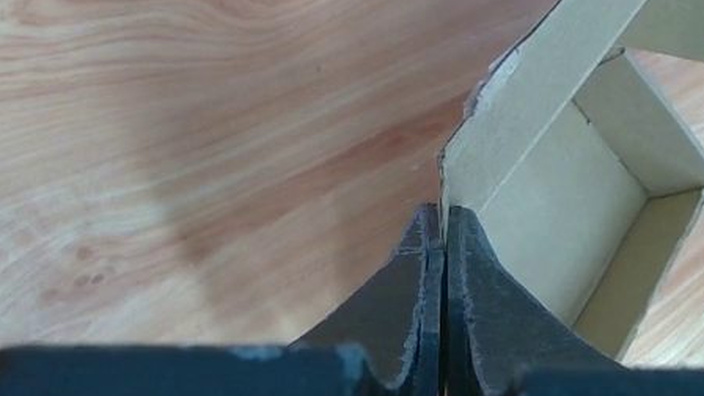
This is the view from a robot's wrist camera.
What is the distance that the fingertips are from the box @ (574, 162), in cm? 22.2 centimeters from the fingertips.
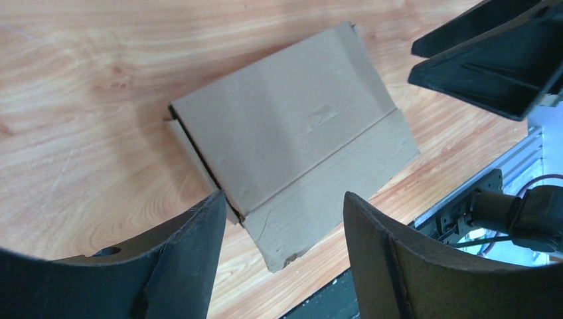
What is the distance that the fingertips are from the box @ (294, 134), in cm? 7.6 centimeters from the fingertips.
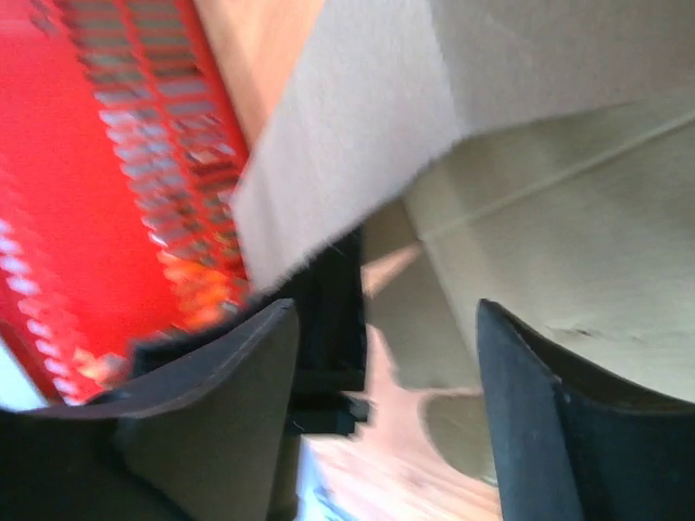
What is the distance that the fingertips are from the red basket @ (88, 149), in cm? 33.2 centimeters from the fingertips.
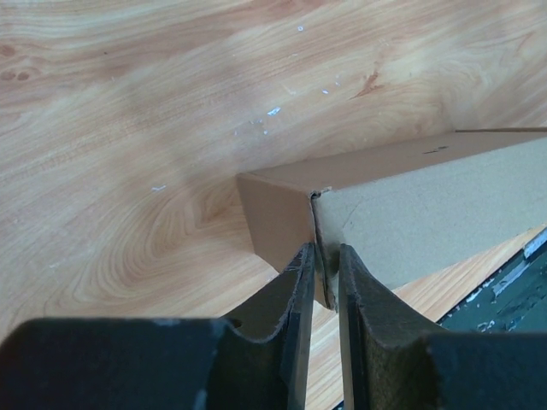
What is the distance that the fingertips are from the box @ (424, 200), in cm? 5.2 centimeters from the fingertips.
